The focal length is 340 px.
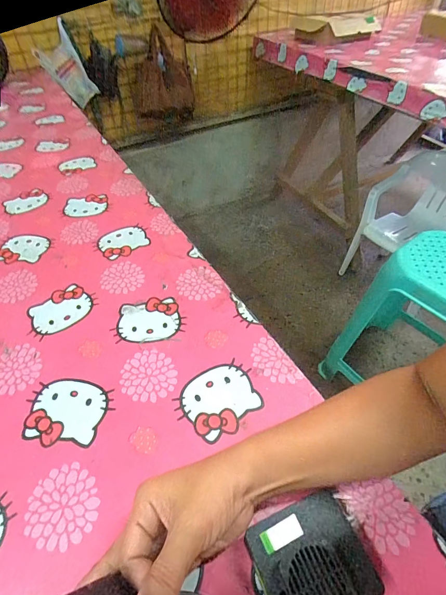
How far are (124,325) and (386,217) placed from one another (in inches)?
55.43

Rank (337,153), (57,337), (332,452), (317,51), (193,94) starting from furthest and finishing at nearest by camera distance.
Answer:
(337,153) → (193,94) → (317,51) → (57,337) → (332,452)

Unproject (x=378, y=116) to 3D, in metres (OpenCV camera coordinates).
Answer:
(0.721, -0.839, 1.563)

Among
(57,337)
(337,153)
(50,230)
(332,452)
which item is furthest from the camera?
(337,153)

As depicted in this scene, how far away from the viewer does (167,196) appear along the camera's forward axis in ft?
6.372

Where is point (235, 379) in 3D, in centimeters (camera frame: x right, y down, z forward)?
(1.4, 9.2, 37.6)

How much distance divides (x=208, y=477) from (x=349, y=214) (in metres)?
2.006

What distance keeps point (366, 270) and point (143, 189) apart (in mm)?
1367

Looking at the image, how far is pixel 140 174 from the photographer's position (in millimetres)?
1816

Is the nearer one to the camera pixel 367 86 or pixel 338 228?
pixel 367 86

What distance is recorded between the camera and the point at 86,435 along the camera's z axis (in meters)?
0.340

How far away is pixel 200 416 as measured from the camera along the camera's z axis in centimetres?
34.8

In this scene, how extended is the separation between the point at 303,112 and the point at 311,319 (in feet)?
3.201

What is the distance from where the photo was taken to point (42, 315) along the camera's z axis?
0.447 metres

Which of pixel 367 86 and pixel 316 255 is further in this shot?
pixel 316 255

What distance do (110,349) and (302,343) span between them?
1.132m

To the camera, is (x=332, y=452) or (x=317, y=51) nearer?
(x=332, y=452)

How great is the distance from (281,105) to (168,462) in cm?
196.7

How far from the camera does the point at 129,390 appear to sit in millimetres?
371

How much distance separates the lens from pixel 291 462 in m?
0.263

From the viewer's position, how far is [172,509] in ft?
0.750

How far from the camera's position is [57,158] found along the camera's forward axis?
76.6 centimetres

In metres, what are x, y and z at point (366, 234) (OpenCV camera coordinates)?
(0.626, -0.274, 1.470)
